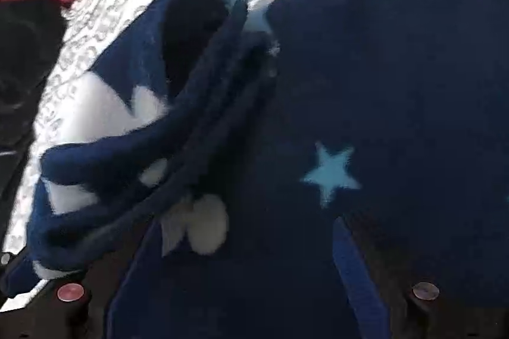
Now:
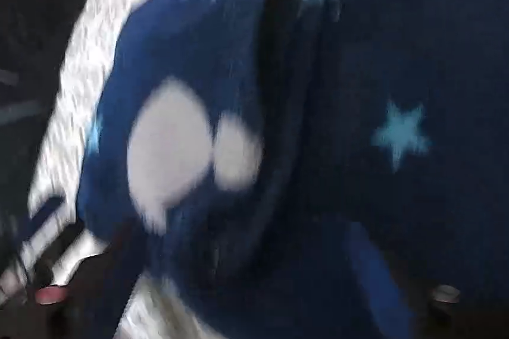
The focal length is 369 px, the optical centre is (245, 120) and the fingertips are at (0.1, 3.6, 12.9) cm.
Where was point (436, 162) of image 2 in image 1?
[365, 197]
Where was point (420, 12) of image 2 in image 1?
[347, 51]
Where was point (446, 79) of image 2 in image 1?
[369, 113]
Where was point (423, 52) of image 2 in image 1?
[348, 89]
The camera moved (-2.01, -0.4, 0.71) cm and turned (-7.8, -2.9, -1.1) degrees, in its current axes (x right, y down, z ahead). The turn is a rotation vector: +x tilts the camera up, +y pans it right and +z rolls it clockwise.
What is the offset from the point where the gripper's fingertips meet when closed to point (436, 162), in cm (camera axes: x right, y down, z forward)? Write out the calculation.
Match in image 1: (365, 197)
Lens distortion: too large to triangulate
Depth by eye ~ 12.3 cm
Right of the camera ~ 7.1 cm
Down from the camera ~ 1.6 cm
Offset = (right, down, depth) - fingertips = (7.1, 1.6, 12.3) - (0.1, 3.6, 12.9) = (7.0, -2.0, -0.6) cm
Between the fingers? no
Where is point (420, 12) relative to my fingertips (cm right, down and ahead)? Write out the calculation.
Match in image 1: (347, 51)
Lens distortion: too large to triangulate
Depth by eye ~ 14.0 cm
Right of the camera ~ 7.5 cm
Down from the camera ~ -4.6 cm
Offset = (right, down, depth) - fingertips = (7.5, -4.6, 14.0) - (0.1, 3.6, 12.9) = (7.4, -8.2, 1.1) cm
Between the fingers? no
